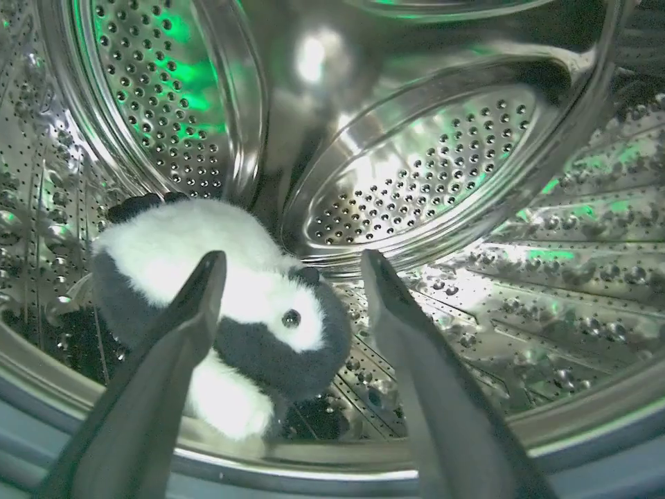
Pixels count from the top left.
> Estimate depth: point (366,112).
It's 36.0 cm away.
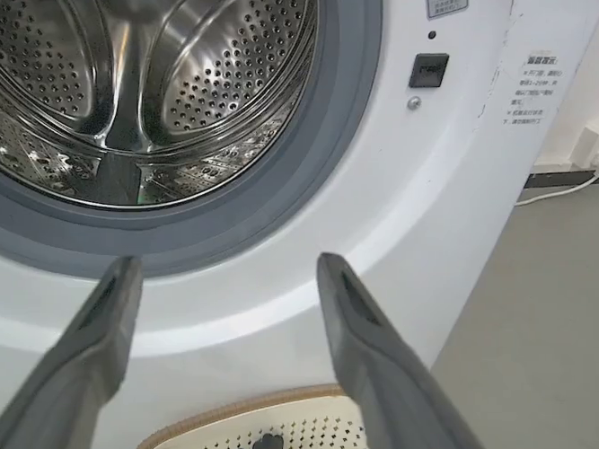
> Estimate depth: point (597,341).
It's 78.2 cm away.
